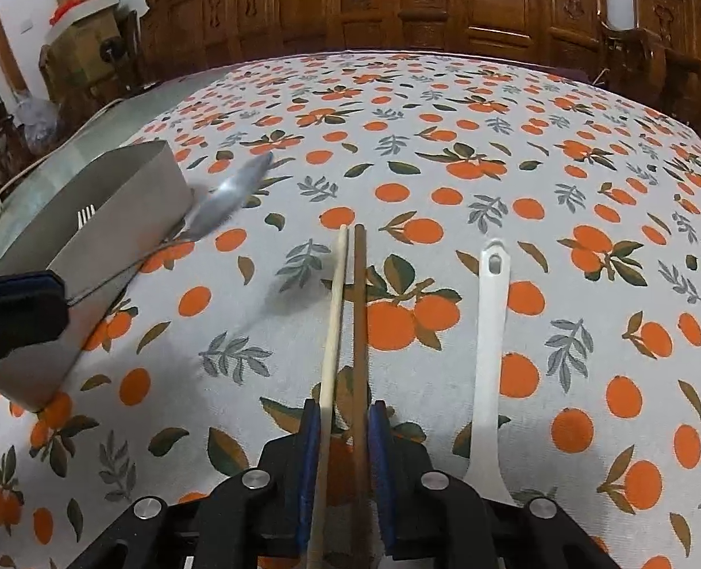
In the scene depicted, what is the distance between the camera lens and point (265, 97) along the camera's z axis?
0.418 meters

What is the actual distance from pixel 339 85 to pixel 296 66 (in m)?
0.194

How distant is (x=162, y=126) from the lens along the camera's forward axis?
436 mm

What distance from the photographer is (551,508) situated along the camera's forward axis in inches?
2.23

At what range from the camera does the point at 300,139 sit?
29.6 centimetres

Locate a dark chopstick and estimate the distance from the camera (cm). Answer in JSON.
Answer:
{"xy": [361, 340], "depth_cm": 15.1}

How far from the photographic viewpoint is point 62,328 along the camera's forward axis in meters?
0.088

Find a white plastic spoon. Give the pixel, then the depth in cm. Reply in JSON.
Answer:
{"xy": [488, 352], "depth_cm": 13.8}

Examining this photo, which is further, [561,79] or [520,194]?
[561,79]

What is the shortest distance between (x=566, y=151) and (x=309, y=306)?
0.252 metres

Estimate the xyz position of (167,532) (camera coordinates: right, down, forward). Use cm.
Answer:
(-4.0, 5.2, 5.4)

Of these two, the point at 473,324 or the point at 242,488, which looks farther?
the point at 473,324

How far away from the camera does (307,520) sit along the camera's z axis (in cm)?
6.5

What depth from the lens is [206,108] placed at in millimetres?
442

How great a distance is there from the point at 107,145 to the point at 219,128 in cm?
30.8

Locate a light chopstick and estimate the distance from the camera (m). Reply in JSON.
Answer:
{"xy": [332, 340], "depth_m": 0.152}

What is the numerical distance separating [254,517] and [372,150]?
0.258 metres

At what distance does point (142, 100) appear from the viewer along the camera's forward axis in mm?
685

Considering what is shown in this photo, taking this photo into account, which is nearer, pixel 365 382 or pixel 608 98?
pixel 365 382

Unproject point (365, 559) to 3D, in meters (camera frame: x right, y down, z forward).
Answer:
(0.006, 0.091, 0.092)
